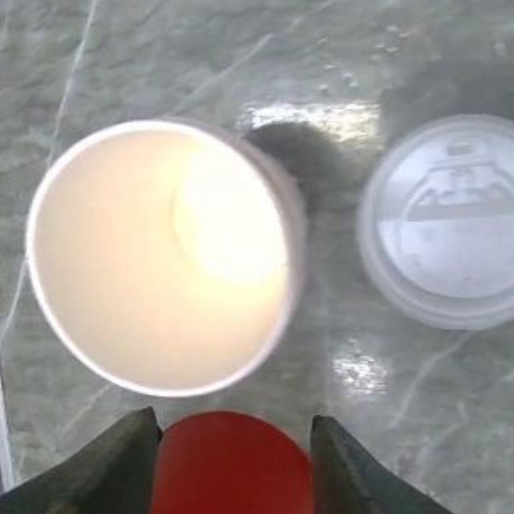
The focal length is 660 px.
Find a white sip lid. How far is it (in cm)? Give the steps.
Pixel: (471, 210)
Opposite edges: (469, 116), (469, 328)
Apparent span = 328 - 116 = 212 px
True span ≈ 9.3 cm
Depth = focal length * true span / apparent span = 660 * 9.3 / 212 = 29.0 cm
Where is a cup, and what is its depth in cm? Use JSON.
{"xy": [165, 232], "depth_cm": 30.2}
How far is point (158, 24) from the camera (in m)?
0.305
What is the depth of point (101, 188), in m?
0.231
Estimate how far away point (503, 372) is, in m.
0.323
